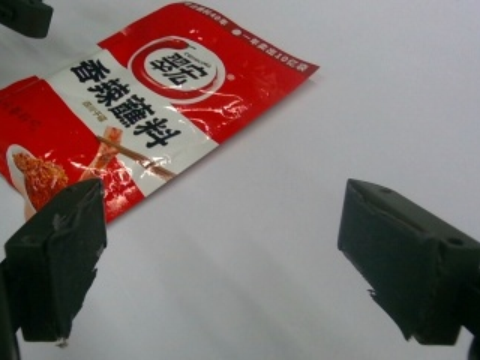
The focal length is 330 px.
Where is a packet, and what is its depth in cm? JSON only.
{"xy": [119, 120], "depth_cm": 22.2}
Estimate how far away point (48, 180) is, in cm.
19.0
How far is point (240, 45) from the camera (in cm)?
26.4
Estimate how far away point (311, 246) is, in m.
0.18
